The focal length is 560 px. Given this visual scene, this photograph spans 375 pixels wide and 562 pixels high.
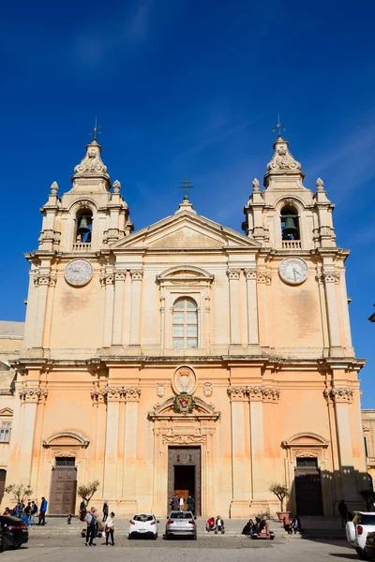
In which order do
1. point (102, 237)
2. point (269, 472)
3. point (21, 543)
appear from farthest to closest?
point (102, 237), point (269, 472), point (21, 543)

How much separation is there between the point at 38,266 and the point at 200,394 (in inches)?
482

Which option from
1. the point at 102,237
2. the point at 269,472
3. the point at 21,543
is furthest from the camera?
the point at 102,237

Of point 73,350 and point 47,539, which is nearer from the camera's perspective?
point 47,539

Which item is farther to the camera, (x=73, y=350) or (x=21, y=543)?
(x=73, y=350)

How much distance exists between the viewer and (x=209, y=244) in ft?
108

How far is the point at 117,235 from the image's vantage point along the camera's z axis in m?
33.5

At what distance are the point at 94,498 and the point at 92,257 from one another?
13.4m

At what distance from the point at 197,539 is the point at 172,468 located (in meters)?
6.75

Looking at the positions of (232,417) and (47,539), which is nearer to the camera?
(47,539)

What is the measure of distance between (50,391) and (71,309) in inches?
186

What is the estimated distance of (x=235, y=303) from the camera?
3091cm

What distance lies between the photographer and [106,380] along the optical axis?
30.0 meters

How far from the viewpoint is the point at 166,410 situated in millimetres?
29031

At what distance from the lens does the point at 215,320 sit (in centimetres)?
3089

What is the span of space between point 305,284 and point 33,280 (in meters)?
15.9

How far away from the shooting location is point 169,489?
28.0 m

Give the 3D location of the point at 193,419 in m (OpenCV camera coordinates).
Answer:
(0.31, 7.12, 28.86)

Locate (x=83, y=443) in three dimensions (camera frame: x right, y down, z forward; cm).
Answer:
(-537, 844, 2906)

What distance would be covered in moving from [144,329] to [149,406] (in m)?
4.29

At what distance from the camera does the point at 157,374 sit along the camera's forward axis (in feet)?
97.7

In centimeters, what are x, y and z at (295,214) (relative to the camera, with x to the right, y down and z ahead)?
(675, -418, 3491)

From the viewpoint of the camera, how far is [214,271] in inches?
1261
